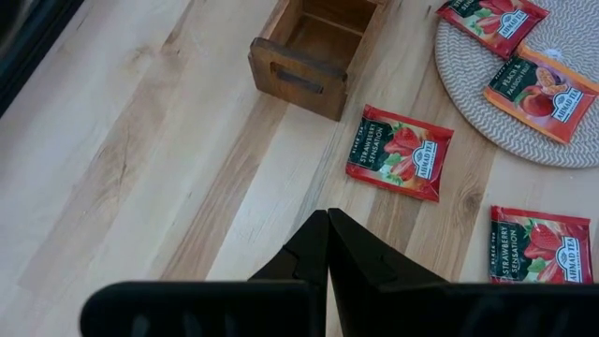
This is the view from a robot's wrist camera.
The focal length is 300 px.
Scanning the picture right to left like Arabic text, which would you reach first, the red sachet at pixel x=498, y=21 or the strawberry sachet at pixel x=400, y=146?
the red sachet

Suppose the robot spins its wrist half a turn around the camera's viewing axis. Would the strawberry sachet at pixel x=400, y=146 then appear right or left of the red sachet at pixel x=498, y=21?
right

